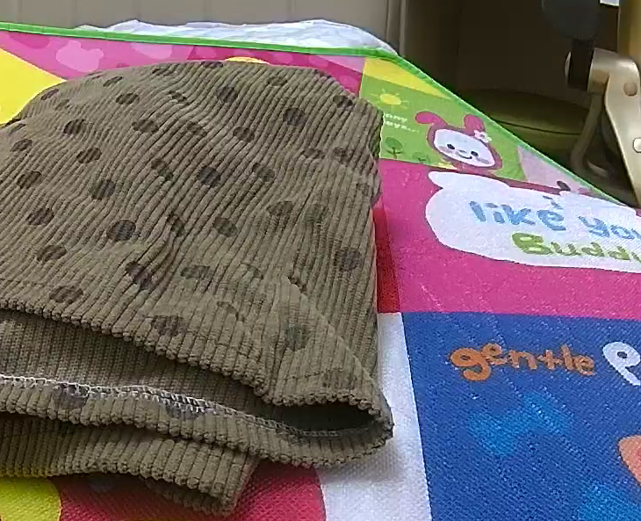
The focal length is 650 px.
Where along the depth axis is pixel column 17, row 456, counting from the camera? 6.4in
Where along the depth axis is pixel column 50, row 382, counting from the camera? 6.3in
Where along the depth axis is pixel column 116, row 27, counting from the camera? 48.5in
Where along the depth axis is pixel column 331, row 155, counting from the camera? 10.3in
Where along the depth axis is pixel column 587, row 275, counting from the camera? 10.9in
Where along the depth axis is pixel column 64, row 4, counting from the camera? 53.8in
